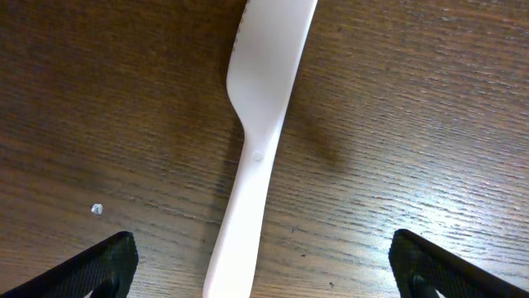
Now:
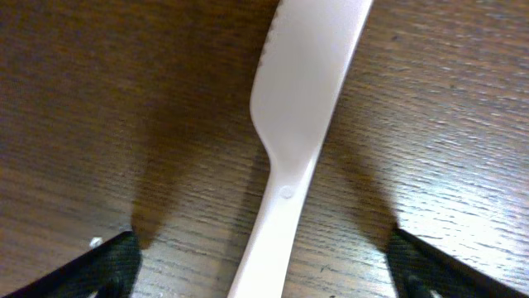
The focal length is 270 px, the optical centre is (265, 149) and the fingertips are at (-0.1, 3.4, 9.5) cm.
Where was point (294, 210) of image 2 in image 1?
[265, 176]
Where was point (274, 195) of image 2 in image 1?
[248, 163]
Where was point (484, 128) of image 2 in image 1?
[416, 103]
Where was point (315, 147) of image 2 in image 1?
[279, 118]
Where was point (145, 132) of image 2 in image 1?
[140, 108]
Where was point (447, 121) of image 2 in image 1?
[386, 97]
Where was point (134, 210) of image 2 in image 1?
[130, 178]
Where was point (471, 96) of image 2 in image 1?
[403, 76]
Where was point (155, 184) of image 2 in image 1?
[149, 154]
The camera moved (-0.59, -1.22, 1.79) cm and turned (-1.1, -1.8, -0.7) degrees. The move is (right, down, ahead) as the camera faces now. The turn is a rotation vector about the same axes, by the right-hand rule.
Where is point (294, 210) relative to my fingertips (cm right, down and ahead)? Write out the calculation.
In image 1: (265, 176)
Lens distortion: small
Corrected for the turn = (265, 176) rotated by (1.1, 1.8, 0.7) degrees = (273, 171)
Parallax in y = 171 - 210 = -39 px
Pixels from centre = 171 - 149 = 22 px
Depth = (focal length * move down - pixels from centre * move ahead) / parallax = (270 * (-1.22) - 22 * 1.79) / (-39) = (-329.4 - 39.38) / (-39) = -368.78 / (-39) = 9.5 cm
Right of the camera = (x - centre x) * depth / focal length = (294 - 265) * 9.5 / 270 = 1.0 cm
Down from the camera = (y - centre y) * depth / focal length = (210 - 149) * 9.5 / 270 = 2.1 cm
Offset = (right, down, depth) - fingertips = (1.0, 2.1, 9.5) - (-0.1, 3.4, 9.5) = (1.1, -1.3, 0.0) cm
Is that point where the fingertips would close? maybe
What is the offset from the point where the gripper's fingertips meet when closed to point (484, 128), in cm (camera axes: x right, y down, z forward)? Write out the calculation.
In image 1: (416, 103)
Lens distortion: small
Corrected for the turn = (416, 103) rotated by (1.1, 1.8, 0.7) degrees = (428, 99)
Parallax in x = 428 - 484 = -56 px
Pixels from centre = 428 - 265 = 163 px
Depth = (focal length * move right - pixels from centre * move ahead) / parallax = (270 * (-0.59) - 163 * 1.79) / (-56) = (-159.3 - 291.77) / (-56) = -451.07 / (-56) = 8.1 cm
Right of the camera: about 6.7 cm
Down from the camera: about -0.6 cm
Offset = (right, down, depth) - fingertips = (6.7, -0.6, 8.1) - (-0.1, 3.4, 9.5) = (6.8, -4.0, -1.4) cm
Is that point where the fingertips would close? no
